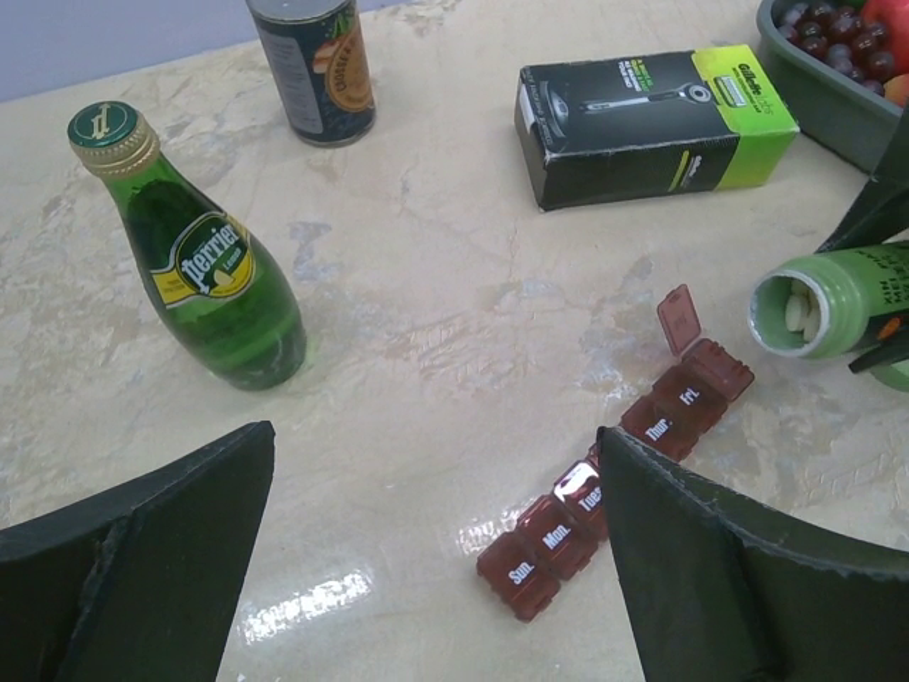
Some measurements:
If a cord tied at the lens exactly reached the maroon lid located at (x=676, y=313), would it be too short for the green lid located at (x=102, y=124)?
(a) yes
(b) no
(b) no

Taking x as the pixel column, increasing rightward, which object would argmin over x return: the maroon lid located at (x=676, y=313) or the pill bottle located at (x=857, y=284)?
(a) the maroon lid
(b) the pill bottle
(a) the maroon lid

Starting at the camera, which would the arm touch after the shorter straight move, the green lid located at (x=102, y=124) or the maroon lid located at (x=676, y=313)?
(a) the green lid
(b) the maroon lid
(a) the green lid

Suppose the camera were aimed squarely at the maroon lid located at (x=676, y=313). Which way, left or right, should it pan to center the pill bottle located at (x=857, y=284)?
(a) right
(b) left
(a) right

